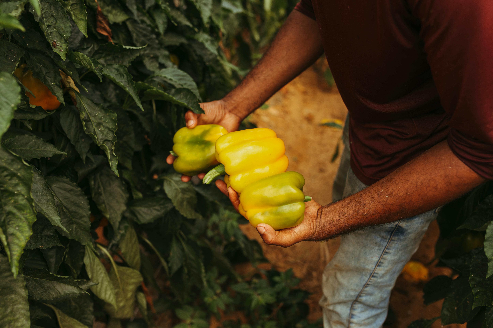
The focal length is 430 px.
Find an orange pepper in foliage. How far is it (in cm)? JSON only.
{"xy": [36, 90], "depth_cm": 61.2}
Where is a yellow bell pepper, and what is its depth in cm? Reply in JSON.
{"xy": [248, 157], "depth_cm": 71.0}
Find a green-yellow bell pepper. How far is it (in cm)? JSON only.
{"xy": [275, 200], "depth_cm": 68.4}
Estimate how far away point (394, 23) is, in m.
0.559
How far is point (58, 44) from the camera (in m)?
0.563
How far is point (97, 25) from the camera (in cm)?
70.4
